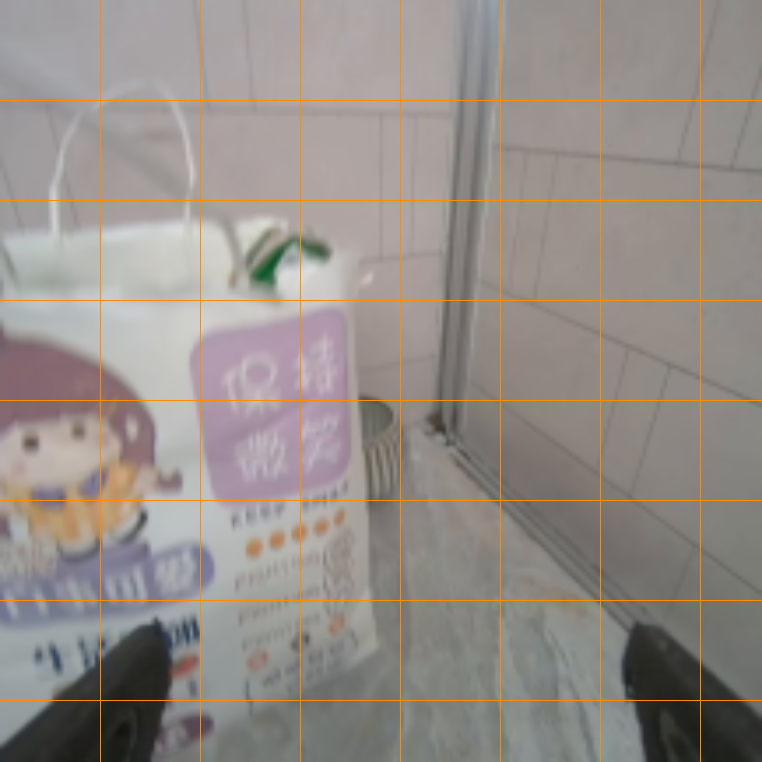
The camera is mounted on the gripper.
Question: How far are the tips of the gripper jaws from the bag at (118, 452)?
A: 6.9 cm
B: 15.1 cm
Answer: B

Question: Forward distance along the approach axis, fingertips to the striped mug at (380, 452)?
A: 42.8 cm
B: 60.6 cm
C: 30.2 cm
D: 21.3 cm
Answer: C

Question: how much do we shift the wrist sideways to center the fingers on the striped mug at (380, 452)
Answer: Left: 0.7 cm

